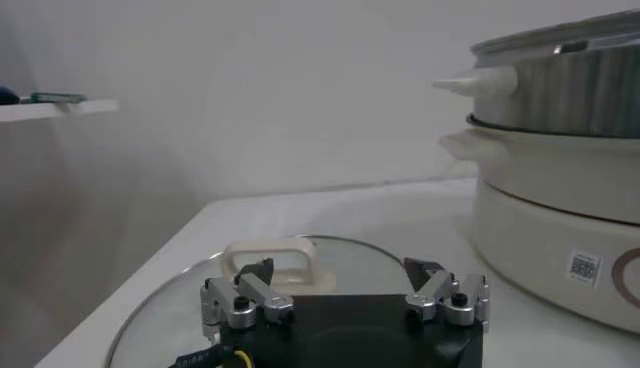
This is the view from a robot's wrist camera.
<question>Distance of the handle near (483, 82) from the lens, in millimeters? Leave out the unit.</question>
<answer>268</answer>
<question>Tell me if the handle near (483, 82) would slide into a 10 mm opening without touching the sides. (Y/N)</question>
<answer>N</answer>
